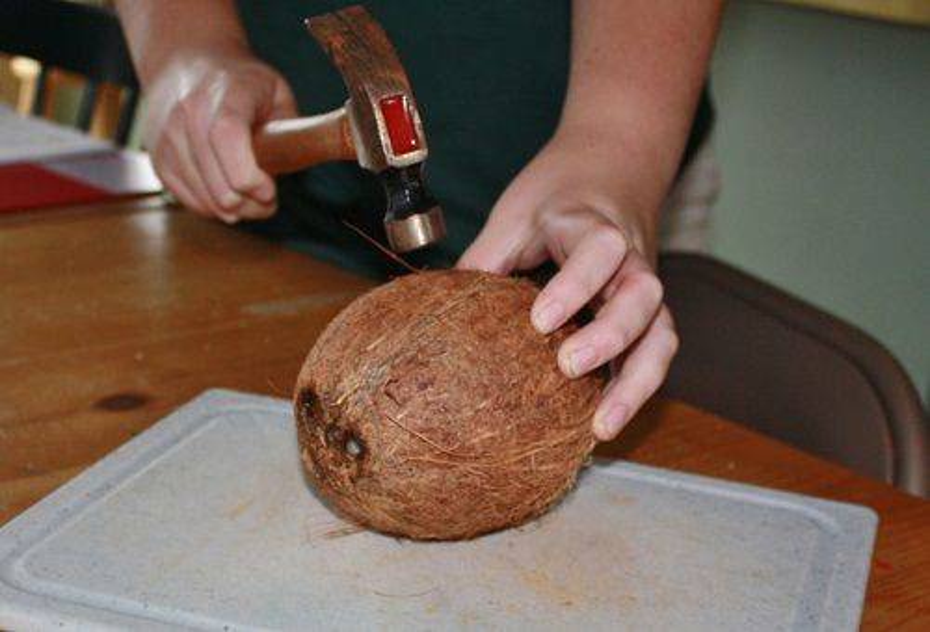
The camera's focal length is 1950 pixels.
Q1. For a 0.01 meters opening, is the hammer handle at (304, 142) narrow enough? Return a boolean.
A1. False

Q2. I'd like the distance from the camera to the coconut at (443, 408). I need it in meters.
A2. 0.834 meters

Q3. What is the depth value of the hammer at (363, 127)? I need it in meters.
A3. 0.898 meters

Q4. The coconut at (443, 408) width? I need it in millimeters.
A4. 115 millimeters

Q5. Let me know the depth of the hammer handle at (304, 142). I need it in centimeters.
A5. 99.1 centimeters

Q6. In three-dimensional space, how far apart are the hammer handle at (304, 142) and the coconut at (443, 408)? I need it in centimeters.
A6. 21.5 centimeters

